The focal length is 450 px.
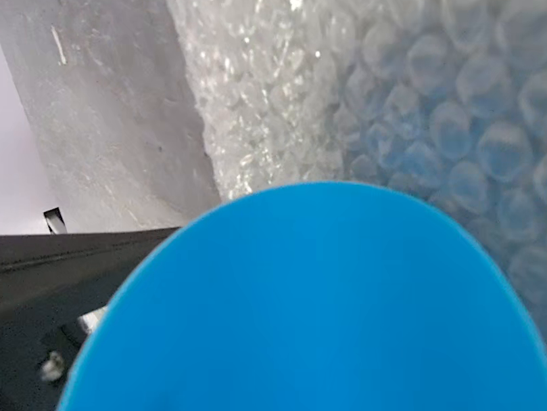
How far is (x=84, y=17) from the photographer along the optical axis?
0.205 meters

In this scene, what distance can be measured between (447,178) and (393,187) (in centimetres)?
1.4

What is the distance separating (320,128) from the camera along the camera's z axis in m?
0.109

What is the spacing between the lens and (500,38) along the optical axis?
0.221 feet

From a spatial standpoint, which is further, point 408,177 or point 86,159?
point 86,159

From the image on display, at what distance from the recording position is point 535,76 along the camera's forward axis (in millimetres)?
65

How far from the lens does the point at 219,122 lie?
0.481 feet

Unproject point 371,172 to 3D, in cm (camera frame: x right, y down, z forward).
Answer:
(2.3, -0.7, 10.1)

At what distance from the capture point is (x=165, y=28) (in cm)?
15.1

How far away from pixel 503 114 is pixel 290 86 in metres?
0.054

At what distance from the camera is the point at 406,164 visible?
0.302 ft

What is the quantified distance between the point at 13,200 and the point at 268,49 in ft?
1.487

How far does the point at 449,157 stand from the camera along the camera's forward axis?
83 millimetres

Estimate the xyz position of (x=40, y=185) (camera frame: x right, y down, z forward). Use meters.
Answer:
(-0.234, -0.020, 0.492)

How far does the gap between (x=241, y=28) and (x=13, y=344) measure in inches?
3.52

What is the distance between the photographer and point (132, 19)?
0.551 feet

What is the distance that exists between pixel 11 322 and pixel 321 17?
0.095 meters

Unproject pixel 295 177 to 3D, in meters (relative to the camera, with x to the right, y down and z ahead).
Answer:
(0.007, -0.007, 0.125)

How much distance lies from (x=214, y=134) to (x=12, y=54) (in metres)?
0.273
